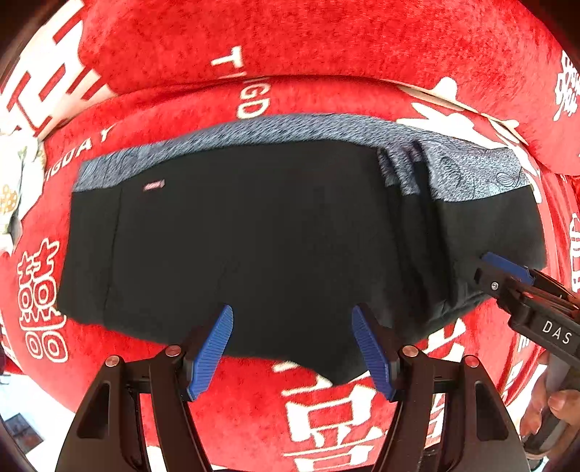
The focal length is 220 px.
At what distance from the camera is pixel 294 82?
22.2cm

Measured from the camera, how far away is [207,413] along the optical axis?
15.8 cm

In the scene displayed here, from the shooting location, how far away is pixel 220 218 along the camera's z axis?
173 millimetres

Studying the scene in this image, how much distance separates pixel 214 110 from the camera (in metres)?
0.219

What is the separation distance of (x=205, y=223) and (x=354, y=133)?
0.153 metres

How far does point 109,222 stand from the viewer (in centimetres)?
17.5

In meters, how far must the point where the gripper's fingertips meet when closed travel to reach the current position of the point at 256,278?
0.043

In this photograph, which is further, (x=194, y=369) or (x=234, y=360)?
(x=234, y=360)

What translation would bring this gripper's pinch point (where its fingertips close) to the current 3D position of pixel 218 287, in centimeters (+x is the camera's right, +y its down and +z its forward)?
(-5.5, 0.0, 3.5)

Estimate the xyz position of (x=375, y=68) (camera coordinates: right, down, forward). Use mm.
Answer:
(101, -204, 187)

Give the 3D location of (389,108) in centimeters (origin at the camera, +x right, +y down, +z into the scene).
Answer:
(12.4, -16.7, 21.9)

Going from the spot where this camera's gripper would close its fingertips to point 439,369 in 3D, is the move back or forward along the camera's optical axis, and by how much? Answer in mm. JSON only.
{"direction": "back", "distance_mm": 68}

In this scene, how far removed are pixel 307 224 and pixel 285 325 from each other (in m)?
0.079

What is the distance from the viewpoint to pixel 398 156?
6.87 inches

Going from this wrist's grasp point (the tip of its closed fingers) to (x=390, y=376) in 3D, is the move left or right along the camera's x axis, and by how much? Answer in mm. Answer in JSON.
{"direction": "right", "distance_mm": 36}

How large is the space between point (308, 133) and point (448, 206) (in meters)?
0.137

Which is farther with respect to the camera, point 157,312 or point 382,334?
point 157,312

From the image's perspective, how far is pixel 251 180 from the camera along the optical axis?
0.178 metres

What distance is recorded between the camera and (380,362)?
0.236ft

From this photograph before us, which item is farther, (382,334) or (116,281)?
(116,281)

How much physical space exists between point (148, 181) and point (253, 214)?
0.387 ft

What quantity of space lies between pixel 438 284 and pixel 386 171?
0.348ft

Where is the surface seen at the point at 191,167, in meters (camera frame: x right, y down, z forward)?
(-0.089, -0.069, 0.181)

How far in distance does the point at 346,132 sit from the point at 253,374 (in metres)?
0.226

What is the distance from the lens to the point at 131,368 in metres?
0.061
